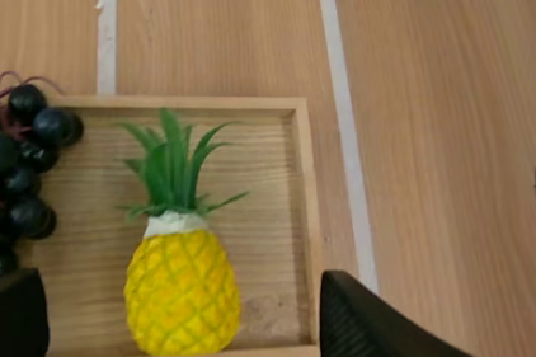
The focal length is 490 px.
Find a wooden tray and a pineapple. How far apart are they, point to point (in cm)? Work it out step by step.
Wooden tray: pixel (267, 231), depth ≈ 30.7 cm
Pineapple: pixel (182, 301), depth ≈ 23.3 cm
Gap across the image ≈ 5.0 cm
Depth gap = 30.7 - 23.3 = 7.4 cm
Straight-line distance = √(gap across the image² + depth gap²) = √(5.0² + 7.4²) = 8.9 cm
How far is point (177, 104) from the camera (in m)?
0.31
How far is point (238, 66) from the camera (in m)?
0.35
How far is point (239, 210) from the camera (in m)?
0.31
